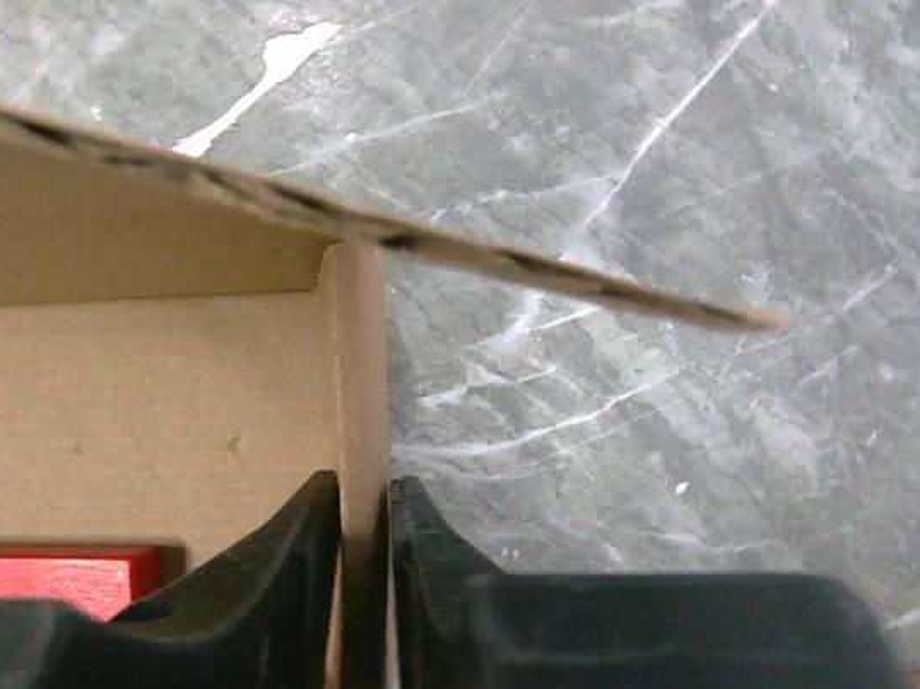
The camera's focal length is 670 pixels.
Which vertical rule-of-thirds line is the red block @ <98, 580> farther from: right or left?
=> right
Suppose the image is cut in two down the middle and only the right piece is saved. Is the part of the box @ <101, 334> in the saved piece?
=> no
